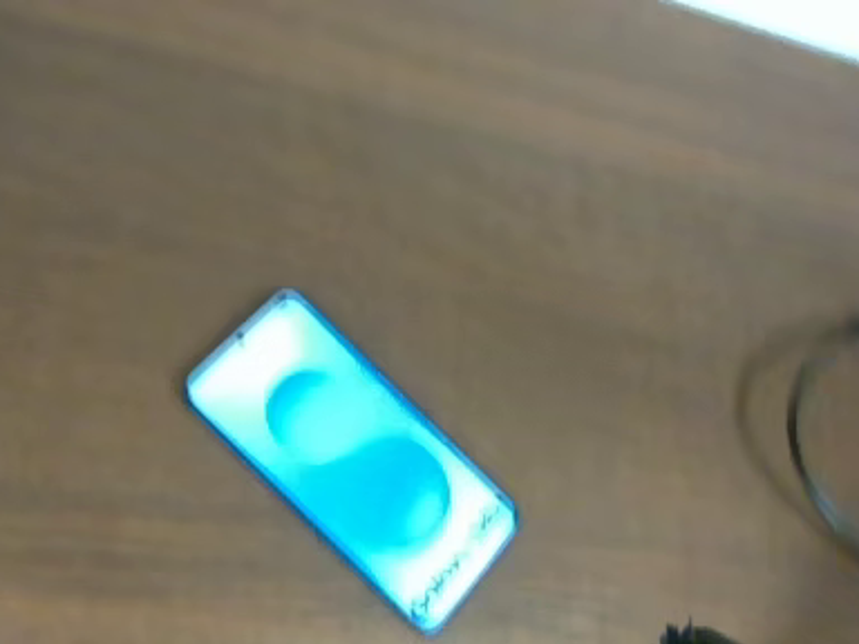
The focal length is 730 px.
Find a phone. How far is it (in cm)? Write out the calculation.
Location: (350, 461)
Endpoints: (231, 335), (479, 580)
Size in pixels = sqrt((479 - 231)**2 + (580 - 335)**2) = 349 px
Physical size ~ 16.2 cm
Distance = focal length * physical size / size in pixels = 730 * 16.2 / 349 = 33.9 cm
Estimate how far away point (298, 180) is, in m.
0.379
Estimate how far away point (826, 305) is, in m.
0.456
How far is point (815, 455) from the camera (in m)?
0.420
